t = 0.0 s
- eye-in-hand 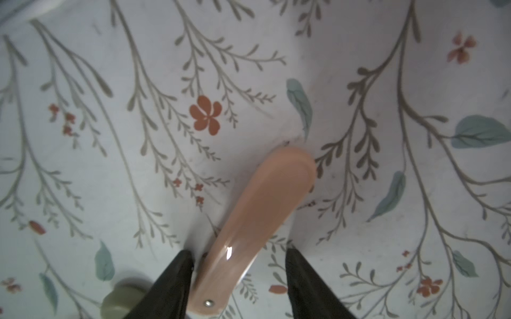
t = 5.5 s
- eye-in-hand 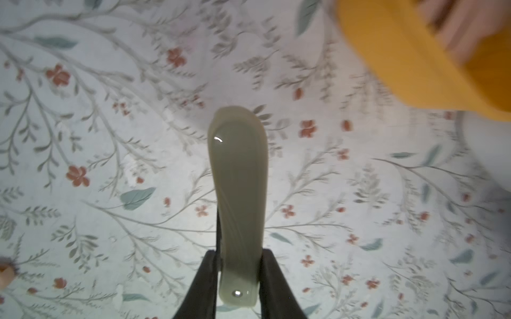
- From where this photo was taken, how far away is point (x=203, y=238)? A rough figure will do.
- Roughly 0.17 m
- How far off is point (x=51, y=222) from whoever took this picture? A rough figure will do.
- Roughly 0.16 m
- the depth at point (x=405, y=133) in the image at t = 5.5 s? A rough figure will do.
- Roughly 0.17 m
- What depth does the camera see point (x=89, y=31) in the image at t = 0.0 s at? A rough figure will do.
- Roughly 0.06 m
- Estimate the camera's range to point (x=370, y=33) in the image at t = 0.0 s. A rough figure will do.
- Roughly 0.07 m
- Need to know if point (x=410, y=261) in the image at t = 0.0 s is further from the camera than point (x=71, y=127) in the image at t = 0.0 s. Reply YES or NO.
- YES
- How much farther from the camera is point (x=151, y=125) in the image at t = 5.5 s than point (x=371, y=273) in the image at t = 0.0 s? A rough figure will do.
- 0.05 m
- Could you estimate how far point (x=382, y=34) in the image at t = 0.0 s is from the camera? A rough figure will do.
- Roughly 0.07 m
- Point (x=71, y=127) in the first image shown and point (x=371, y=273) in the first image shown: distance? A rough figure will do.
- Roughly 0.16 m
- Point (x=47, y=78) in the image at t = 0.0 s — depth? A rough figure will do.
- Roughly 0.07 m
